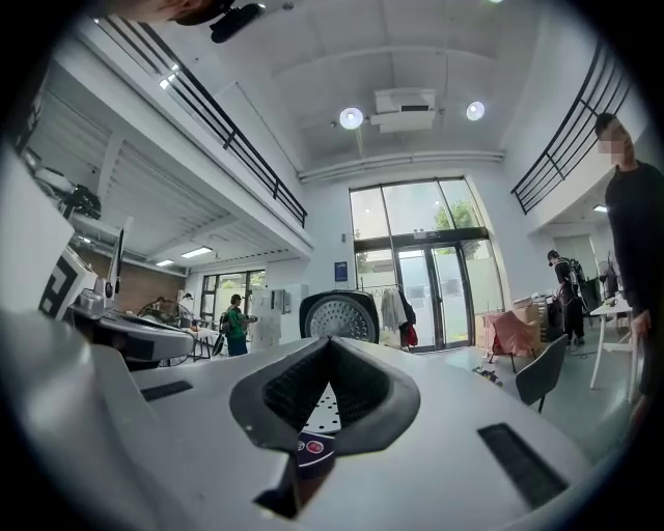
the lid located at (339, 316) distance to camera (feet): 1.5
the point at (284, 286) observed depth (feet): 12.3
the point at (284, 286)–the lid located at (339, 316) distance (feet): 11.5
